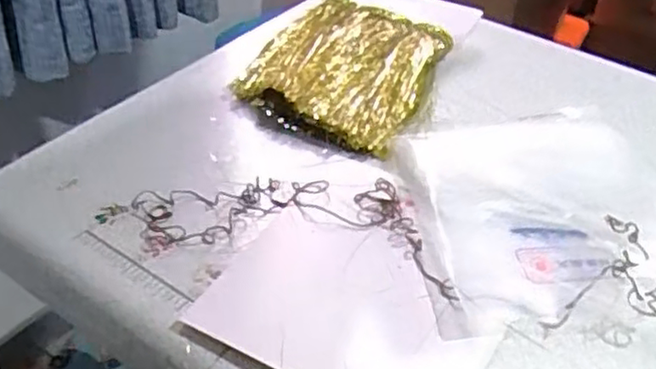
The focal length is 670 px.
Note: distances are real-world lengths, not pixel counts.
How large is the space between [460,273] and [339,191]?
0.378ft

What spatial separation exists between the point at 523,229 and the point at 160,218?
26.1cm

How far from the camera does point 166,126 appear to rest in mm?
580

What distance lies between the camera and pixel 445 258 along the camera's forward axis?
1.464ft

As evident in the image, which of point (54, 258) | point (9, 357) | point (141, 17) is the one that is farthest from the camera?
point (9, 357)

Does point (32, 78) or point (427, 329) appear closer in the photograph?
point (427, 329)

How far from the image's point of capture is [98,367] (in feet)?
4.294

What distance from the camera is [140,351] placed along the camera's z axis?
16.38 inches

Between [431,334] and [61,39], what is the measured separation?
2.300 ft

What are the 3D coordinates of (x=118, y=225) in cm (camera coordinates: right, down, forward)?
(-15.1, 3.0, 48.4)

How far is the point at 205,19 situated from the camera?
1078 millimetres

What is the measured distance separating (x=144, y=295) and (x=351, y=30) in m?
0.350

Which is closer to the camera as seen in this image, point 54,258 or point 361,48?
point 54,258

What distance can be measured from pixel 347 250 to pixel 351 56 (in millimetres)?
237

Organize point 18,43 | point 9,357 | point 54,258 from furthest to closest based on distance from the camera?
point 9,357 > point 18,43 > point 54,258

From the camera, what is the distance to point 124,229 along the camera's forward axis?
480 mm

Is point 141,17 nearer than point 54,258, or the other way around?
point 54,258

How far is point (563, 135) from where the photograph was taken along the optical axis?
1.796 feet

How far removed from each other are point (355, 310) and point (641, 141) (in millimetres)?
306

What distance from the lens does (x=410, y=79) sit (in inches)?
24.30

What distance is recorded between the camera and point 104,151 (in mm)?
547

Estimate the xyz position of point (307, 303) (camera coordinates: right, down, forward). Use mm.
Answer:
(-13, 75, 418)

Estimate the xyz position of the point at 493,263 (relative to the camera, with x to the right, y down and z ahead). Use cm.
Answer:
(11.0, 5.3, 44.5)
